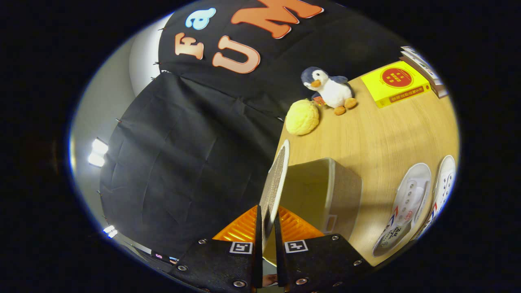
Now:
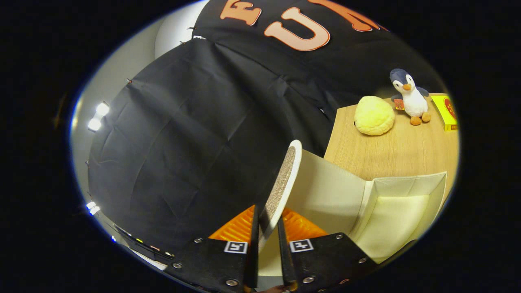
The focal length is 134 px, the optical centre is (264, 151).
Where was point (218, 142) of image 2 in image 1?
[199, 162]
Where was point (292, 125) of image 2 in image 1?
[257, 136]
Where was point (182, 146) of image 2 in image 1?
[173, 169]
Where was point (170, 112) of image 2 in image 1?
[159, 145]
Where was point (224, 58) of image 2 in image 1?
[190, 91]
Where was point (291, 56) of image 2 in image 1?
[240, 78]
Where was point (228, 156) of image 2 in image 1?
[209, 171]
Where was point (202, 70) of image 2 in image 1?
[175, 105]
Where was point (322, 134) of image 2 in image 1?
hidden
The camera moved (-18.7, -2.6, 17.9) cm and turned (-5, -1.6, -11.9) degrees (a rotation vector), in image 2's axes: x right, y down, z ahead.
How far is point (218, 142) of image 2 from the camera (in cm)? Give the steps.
Match in image 1: (199, 162)
Lens distortion: too large to triangulate
Depth by eye ~ 71.4 cm
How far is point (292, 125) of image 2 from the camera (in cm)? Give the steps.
Match in image 1: (257, 136)
Lens distortion: too large to triangulate
Depth by eye ~ 87.9 cm
